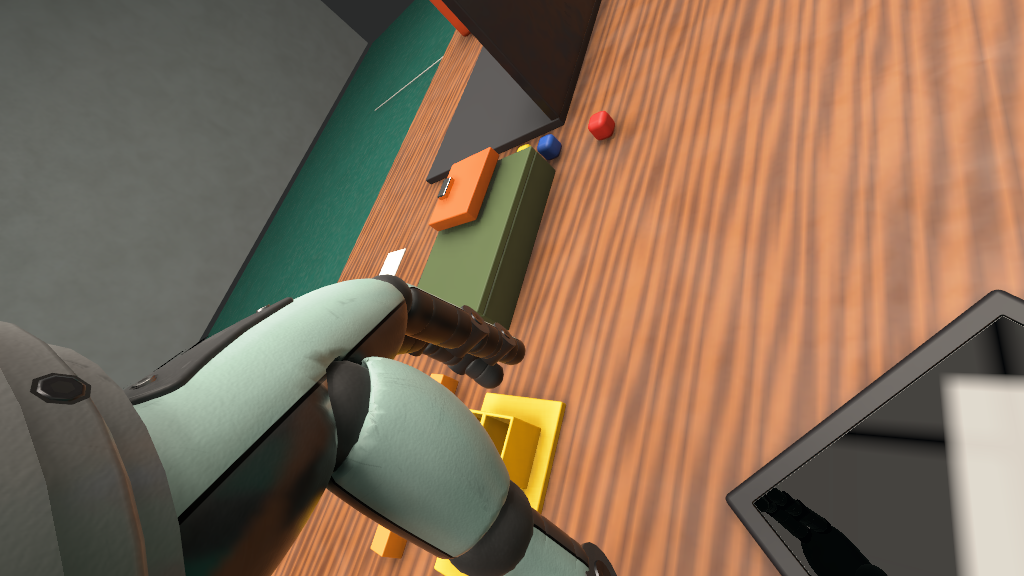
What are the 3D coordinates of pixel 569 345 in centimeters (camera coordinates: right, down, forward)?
(5.3, 5.3, 41.3)

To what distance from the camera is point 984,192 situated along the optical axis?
25.3cm

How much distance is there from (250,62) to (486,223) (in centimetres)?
823.5

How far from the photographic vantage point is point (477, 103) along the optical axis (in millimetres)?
818

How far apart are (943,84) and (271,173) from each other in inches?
312.62

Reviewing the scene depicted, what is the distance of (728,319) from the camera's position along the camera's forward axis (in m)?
0.32

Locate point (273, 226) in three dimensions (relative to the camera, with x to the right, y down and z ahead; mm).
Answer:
(-3347, -863, 6237)

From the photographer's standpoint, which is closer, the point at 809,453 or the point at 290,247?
the point at 809,453

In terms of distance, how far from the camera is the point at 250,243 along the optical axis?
6.64 meters

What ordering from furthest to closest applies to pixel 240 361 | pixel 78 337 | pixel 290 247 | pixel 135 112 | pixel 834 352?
pixel 135 112
pixel 78 337
pixel 290 247
pixel 834 352
pixel 240 361

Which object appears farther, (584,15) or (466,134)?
(466,134)

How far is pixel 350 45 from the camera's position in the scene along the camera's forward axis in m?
8.05

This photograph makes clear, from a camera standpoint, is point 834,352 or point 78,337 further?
point 78,337

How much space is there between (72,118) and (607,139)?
7570mm

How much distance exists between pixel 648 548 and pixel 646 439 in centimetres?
6.9

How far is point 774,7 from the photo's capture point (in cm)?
43.3

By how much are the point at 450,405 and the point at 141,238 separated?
7.47 metres

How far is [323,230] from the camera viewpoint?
428.8 cm

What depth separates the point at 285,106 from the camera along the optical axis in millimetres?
7166

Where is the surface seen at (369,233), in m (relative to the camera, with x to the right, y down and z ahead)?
(-0.301, -0.115, 0.939)

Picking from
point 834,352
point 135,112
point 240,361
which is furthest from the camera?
point 135,112

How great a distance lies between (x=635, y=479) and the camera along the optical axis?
1.029ft

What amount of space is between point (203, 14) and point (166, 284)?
398.0cm
